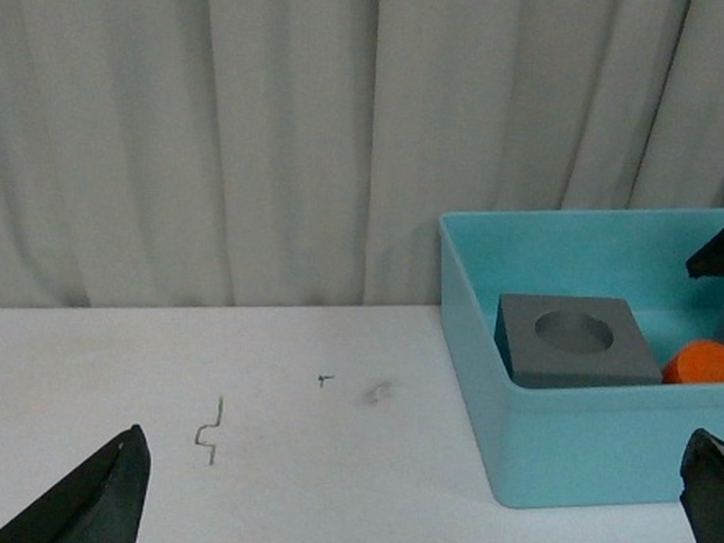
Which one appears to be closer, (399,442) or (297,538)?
(297,538)

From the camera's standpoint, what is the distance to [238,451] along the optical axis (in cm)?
45.1

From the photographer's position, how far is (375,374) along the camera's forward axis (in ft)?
1.73

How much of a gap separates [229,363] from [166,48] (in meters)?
0.25

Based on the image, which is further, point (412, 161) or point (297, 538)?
point (412, 161)

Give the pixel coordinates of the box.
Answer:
(637, 445)

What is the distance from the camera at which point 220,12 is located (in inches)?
18.17

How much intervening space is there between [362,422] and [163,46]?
313mm

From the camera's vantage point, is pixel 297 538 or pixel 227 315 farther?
pixel 227 315

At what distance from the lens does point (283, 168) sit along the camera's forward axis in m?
0.53

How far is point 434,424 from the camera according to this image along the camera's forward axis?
47.9 cm

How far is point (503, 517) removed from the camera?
405mm

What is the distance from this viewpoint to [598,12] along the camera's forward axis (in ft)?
1.62

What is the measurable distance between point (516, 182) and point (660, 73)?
136 mm

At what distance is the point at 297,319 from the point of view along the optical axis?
1.960 feet

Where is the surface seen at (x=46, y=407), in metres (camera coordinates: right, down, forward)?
(-0.241, 0.104, 0.488)

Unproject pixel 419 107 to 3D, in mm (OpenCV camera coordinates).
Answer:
(43, -123, 501)

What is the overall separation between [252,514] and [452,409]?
171 mm
